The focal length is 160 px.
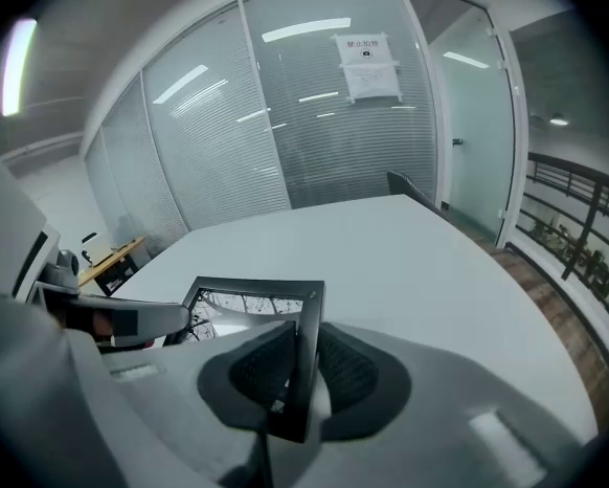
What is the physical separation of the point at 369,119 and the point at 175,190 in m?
1.744

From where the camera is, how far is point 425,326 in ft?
0.462

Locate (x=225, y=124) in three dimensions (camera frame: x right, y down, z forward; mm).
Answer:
(-577, -882, 929)

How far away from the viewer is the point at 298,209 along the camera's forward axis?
1.960ft

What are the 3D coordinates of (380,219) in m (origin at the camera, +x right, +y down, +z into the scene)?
(0.197, -0.064, 0.388)

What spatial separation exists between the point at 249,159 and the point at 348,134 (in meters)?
0.717

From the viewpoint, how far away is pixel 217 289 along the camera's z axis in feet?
0.502

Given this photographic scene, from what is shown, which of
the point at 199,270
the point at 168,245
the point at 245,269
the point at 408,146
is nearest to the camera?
the point at 245,269

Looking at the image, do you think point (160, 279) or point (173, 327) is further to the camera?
point (160, 279)

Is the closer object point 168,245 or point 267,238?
point 267,238

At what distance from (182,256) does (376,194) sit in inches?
47.10

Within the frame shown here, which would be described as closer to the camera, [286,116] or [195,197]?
[286,116]

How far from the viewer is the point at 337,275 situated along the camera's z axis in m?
0.247

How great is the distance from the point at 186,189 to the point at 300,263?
4.987 ft

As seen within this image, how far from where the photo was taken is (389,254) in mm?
262

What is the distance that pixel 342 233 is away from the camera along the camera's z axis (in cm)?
36.9

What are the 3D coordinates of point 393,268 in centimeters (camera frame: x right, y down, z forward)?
(14.2, 3.9, 23.0)

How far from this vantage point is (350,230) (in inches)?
14.52

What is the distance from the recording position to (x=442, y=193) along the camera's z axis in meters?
0.970

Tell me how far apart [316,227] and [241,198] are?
1015 millimetres

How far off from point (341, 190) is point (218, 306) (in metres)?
1.110

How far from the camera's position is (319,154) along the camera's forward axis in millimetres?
991

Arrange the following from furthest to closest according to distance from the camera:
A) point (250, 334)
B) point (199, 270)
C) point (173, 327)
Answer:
1. point (199, 270)
2. point (173, 327)
3. point (250, 334)
